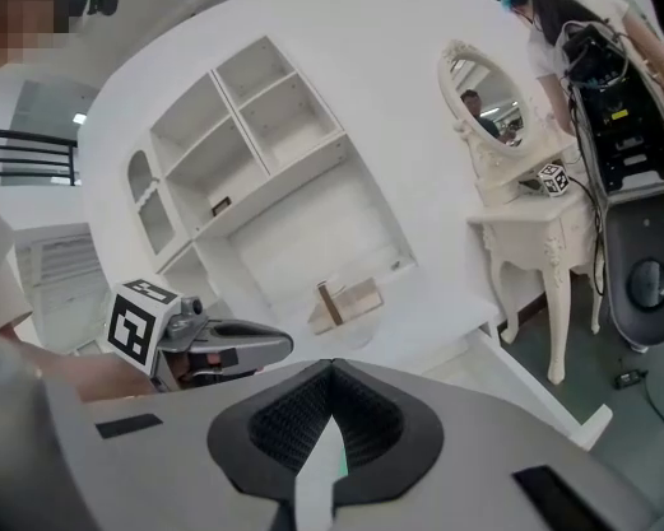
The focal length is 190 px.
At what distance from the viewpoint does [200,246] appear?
0.691 meters

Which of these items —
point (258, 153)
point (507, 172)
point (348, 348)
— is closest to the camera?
point (348, 348)

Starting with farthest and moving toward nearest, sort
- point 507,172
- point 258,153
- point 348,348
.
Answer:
point 507,172, point 258,153, point 348,348

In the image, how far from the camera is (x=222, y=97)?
0.550 metres

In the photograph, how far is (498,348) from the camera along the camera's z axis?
235mm

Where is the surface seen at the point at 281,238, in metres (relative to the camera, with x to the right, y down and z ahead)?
(-0.238, -0.124, 0.876)

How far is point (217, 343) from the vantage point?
0.536ft

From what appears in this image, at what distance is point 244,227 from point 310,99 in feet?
2.100

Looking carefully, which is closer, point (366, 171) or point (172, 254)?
point (366, 171)

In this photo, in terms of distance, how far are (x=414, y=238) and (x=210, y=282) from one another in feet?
3.414

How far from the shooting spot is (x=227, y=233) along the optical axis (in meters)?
0.849

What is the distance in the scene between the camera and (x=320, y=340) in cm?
51.3

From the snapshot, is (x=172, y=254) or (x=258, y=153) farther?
(x=172, y=254)

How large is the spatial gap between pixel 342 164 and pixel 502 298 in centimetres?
104.3

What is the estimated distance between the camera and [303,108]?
2.404ft

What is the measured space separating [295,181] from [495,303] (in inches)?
46.34

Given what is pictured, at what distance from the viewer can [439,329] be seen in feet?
0.999

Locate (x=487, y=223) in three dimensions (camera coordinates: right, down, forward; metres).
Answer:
(0.667, -0.180, 0.680)

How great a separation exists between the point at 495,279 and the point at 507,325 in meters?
0.371

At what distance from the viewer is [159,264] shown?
696 millimetres

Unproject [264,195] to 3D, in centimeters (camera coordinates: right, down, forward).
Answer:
(-26.1, -26.9, 69.6)

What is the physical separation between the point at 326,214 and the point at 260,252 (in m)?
0.366

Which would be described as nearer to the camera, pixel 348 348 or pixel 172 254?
pixel 348 348
